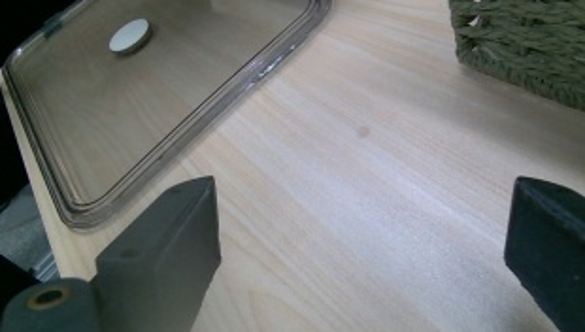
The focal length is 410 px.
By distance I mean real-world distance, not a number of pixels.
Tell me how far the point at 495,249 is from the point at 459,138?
0.156ft

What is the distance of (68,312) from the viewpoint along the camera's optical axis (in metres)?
0.06

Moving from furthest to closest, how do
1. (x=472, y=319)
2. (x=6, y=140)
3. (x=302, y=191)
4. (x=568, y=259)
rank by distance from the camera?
(x=6, y=140) → (x=302, y=191) → (x=472, y=319) → (x=568, y=259)

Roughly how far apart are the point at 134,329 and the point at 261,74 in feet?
0.59

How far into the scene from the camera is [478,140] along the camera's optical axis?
0.15 meters

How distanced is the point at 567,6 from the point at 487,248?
0.08 m

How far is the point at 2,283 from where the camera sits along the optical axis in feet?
1.48

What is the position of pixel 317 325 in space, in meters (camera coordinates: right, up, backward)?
(0.009, -0.055, -0.139)

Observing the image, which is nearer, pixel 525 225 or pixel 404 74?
pixel 525 225

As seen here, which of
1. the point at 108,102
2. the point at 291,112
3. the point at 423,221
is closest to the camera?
the point at 423,221

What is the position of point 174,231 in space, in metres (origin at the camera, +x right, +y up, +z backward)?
(-0.022, -0.012, -0.078)

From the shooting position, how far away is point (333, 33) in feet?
0.75

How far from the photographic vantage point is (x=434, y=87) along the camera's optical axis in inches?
6.89

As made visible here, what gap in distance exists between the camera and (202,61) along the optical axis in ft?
0.88

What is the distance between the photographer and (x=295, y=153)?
190mm

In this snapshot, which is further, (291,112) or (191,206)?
(291,112)

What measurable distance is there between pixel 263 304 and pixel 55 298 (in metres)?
0.09

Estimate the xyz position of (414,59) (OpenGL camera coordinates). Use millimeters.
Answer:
(58, 50, -190)

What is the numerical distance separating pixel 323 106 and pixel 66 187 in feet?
0.53

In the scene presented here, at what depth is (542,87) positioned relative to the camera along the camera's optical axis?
0.475 ft

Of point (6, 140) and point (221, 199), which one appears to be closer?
point (221, 199)

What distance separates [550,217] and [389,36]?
0.497 ft

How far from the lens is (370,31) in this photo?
0.21 meters
